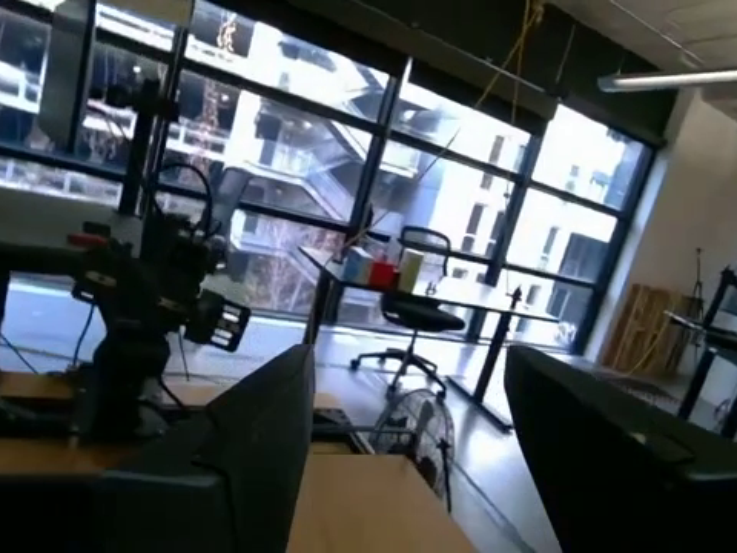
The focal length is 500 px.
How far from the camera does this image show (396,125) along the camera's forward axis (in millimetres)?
4107

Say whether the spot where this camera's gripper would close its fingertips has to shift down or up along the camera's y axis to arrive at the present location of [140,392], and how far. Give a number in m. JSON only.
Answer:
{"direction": "down", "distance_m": 0.147}

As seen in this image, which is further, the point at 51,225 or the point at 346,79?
the point at 346,79

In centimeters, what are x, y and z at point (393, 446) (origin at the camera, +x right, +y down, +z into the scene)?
(9.7, 64.3, 188.1)

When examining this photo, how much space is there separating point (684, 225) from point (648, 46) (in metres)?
1.910

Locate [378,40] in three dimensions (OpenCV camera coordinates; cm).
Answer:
(7.6, -177.0, 372.5)

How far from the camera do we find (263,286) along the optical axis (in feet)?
13.149

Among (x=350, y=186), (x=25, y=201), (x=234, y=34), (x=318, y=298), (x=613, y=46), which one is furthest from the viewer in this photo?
(x=613, y=46)

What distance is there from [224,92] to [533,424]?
12.511 ft

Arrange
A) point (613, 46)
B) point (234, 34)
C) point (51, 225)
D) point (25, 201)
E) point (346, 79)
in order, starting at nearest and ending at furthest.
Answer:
1. point (51, 225)
2. point (25, 201)
3. point (234, 34)
4. point (346, 79)
5. point (613, 46)

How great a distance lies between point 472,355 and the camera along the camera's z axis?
14.817ft

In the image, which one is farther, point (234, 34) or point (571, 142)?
point (571, 142)

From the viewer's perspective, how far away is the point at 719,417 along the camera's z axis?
3.433 m

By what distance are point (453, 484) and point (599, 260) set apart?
3839mm

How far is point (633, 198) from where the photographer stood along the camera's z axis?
5292 millimetres

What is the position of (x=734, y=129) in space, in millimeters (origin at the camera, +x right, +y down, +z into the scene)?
(3773, -1510, 5045)

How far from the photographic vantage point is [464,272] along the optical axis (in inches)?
190.88

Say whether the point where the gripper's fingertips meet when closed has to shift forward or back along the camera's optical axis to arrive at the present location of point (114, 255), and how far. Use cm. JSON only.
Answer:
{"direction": "forward", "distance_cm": 41.0}

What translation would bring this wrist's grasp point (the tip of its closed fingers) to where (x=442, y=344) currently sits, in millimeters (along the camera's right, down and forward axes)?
(681, 615, 4501)

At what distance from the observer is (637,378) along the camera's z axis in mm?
5394

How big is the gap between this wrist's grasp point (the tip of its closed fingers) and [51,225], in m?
1.255

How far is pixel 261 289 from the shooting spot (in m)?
4.006

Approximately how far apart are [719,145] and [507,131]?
7.867 feet

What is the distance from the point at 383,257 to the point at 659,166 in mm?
3928

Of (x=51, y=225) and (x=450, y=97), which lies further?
(x=450, y=97)

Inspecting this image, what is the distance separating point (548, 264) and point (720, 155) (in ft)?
6.854

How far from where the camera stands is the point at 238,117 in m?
3.597
